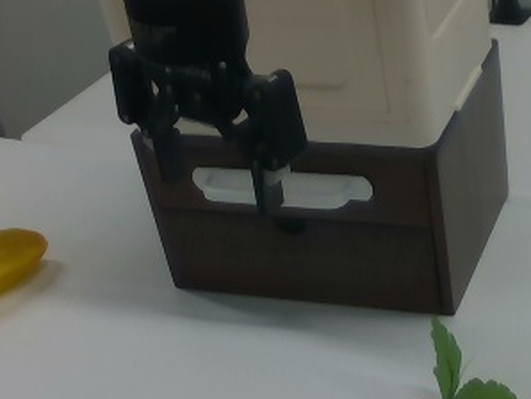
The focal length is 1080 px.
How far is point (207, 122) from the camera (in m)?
0.73
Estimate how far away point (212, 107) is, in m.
0.71
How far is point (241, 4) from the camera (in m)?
0.69
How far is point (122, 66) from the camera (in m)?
0.75
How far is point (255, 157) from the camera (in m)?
0.71
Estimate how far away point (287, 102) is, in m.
0.70
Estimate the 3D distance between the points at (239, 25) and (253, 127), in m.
0.07
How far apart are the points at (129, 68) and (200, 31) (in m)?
0.10
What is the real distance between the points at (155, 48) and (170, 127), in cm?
10.8
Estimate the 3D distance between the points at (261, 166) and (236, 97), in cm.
4.9
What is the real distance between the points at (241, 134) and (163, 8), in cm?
9.8
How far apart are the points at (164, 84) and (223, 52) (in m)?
0.06
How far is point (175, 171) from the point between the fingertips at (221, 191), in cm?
4.3
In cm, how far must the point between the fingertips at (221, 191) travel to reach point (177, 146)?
4.9
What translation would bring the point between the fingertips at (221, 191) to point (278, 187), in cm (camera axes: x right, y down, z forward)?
4.4, -0.1, -3.9
